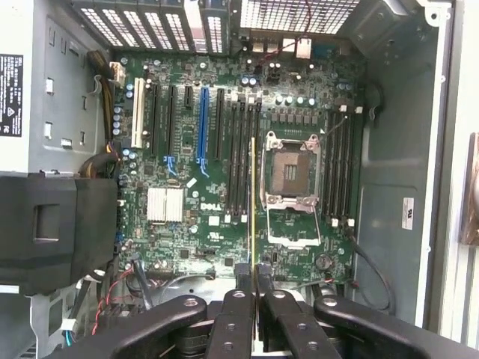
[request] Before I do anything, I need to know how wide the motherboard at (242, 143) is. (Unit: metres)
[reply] 0.305 metres.
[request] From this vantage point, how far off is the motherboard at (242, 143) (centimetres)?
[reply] 37.9 centimetres.
